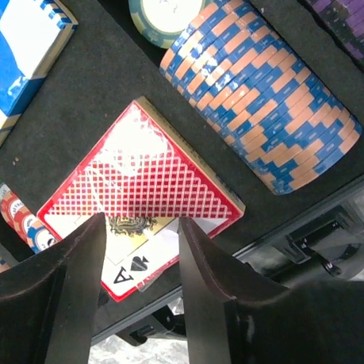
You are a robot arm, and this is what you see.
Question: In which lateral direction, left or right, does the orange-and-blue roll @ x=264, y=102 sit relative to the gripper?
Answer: right

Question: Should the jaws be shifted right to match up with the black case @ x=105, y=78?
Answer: nope

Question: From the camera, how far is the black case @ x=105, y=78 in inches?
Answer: 5.9

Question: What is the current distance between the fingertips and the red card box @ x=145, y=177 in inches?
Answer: 0.8

